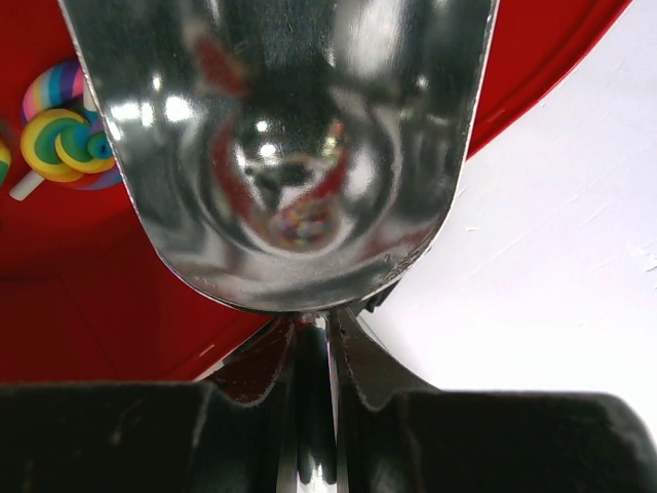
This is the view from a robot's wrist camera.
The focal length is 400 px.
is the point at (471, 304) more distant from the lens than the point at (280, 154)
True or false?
true
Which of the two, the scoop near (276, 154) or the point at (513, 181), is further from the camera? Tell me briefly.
Farther: the point at (513, 181)
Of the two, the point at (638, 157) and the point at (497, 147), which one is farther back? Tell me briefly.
It would be the point at (497, 147).
